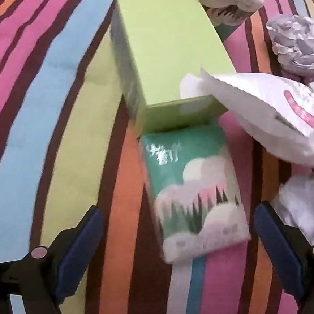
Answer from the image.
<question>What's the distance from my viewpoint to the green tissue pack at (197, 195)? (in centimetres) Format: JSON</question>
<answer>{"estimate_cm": 11.3}</answer>
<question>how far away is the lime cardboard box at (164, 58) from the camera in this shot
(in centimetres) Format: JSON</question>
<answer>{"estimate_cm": 10.3}</answer>
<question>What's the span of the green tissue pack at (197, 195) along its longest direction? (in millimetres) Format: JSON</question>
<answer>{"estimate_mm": 70}</answer>
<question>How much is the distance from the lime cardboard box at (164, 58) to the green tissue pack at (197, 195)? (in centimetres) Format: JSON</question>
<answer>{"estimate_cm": 7.1}</answer>
